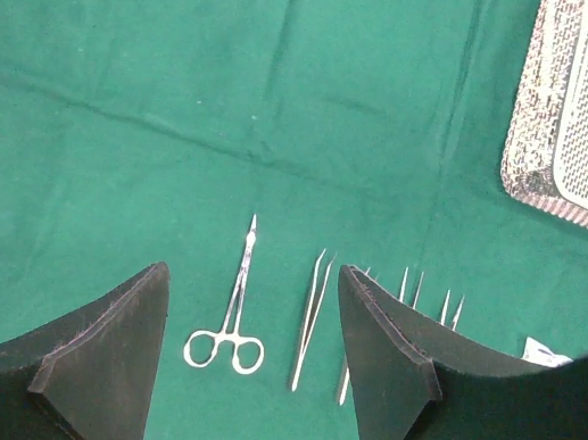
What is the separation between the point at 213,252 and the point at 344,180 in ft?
0.41

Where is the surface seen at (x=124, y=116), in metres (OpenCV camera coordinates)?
(-0.125, -0.076, 0.321)

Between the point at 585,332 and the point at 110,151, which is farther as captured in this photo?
the point at 585,332

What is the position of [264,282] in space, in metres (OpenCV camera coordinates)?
(-0.024, 0.050, 0.359)

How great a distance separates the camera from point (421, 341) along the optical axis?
0.08 metres

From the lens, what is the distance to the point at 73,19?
30.8 centimetres

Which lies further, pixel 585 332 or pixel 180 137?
pixel 585 332

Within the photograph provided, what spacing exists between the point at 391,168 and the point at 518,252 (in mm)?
163

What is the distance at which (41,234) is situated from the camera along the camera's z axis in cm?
30.4

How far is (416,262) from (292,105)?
178mm

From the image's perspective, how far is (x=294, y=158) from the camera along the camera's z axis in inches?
14.44

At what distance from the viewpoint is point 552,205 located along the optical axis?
1.382 ft

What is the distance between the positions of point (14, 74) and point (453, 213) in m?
0.38

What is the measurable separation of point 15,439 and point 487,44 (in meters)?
0.48

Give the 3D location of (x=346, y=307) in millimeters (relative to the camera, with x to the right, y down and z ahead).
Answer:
(15, 26, 134)

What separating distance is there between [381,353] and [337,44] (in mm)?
338

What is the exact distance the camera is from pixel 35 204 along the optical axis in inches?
11.90

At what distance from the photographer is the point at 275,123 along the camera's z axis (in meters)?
0.36

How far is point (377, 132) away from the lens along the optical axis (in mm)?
393

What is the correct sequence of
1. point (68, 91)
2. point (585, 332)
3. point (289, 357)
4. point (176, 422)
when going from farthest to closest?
1. point (585, 332)
2. point (289, 357)
3. point (176, 422)
4. point (68, 91)

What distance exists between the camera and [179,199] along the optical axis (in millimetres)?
336

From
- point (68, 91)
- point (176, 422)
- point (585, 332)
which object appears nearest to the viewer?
point (68, 91)

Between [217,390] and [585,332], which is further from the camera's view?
[585,332]
